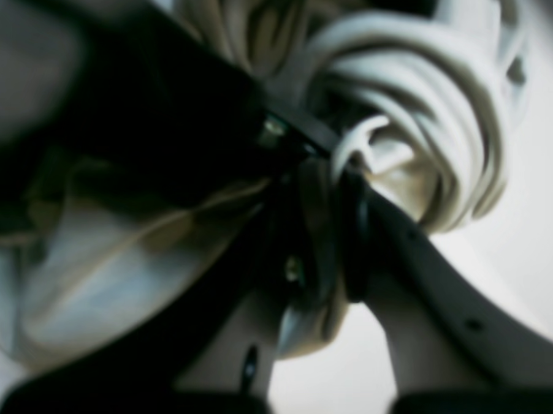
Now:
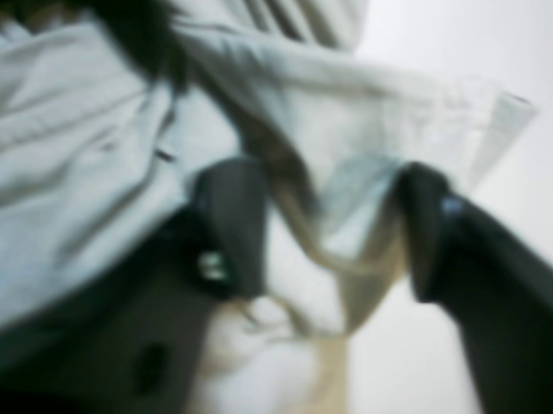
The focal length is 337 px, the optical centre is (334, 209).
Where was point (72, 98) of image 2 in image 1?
out of view
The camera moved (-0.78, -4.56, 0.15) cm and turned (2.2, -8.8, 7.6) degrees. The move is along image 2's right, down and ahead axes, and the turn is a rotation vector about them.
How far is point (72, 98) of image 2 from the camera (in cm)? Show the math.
Match in image 1: out of view, so can't triangulate
Estimated depth ≈ 11.3 cm
